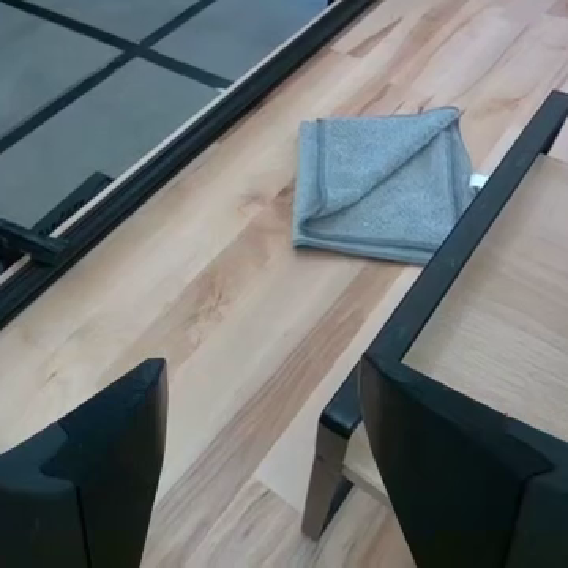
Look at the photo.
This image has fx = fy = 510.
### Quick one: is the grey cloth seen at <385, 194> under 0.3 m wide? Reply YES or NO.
YES

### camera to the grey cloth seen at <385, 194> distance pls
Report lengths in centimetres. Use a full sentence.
Along the camera's viewing axis, the grey cloth seen at <385, 194> is 44.0 cm out.

